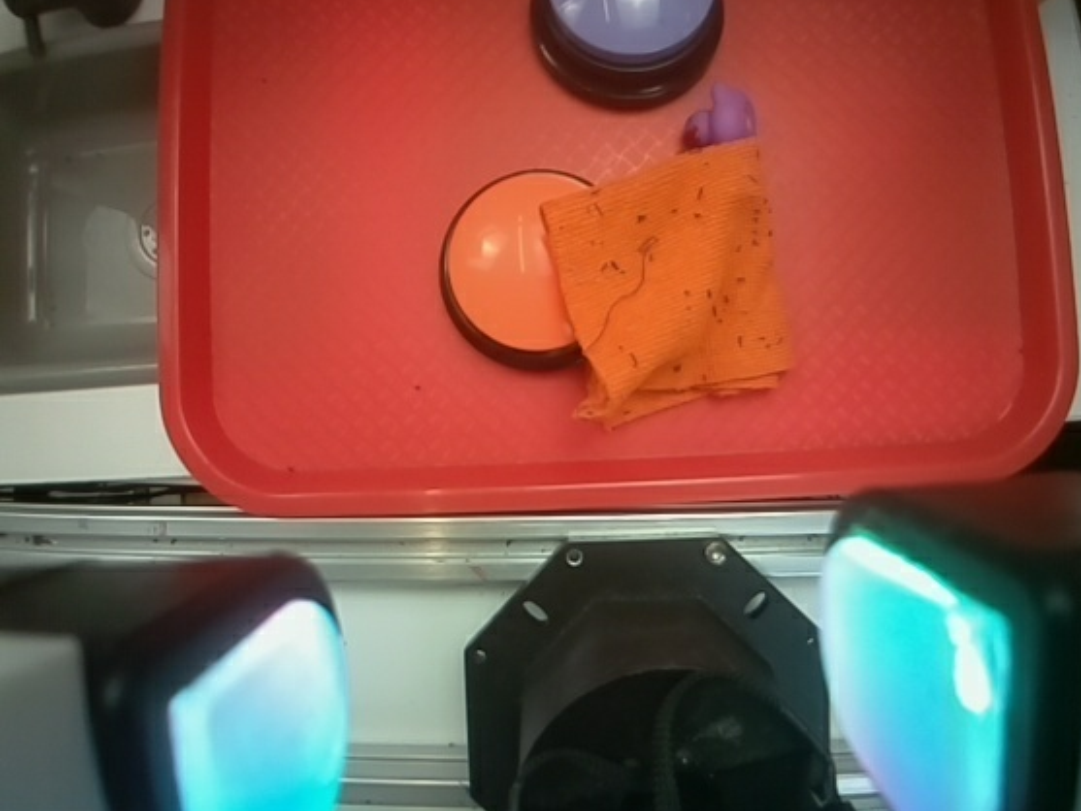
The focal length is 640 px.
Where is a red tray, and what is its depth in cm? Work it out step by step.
Pixel: (233, 179)
Endpoints: (162, 202), (1062, 202)
Span in pixels = 1062 - 162 = 900 px
Physical span ≈ 41.0 cm
Depth = focal length * physical span / span in pixels = 640 * 41.0 / 900 = 29.2 cm
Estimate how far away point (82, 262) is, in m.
0.28
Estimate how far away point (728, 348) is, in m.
0.27
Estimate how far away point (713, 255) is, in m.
0.25
